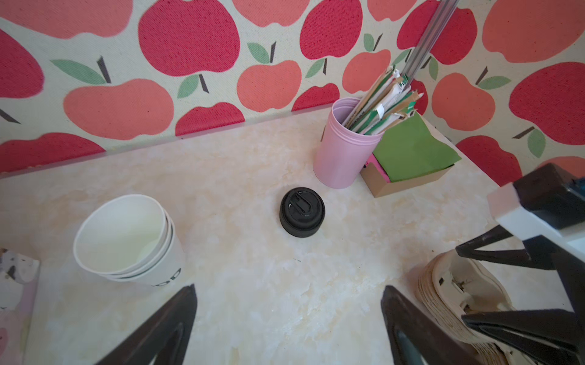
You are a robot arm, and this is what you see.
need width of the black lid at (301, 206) About 8.7 centimeters.
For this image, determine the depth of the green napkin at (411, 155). 51.4 centimeters.
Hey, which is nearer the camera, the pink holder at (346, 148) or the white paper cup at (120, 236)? Pretty sure it's the white paper cup.
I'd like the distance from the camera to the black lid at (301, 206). Looks like 39.4 centimeters.
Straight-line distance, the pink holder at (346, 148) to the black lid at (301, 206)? They're about 13.1 centimeters apart.
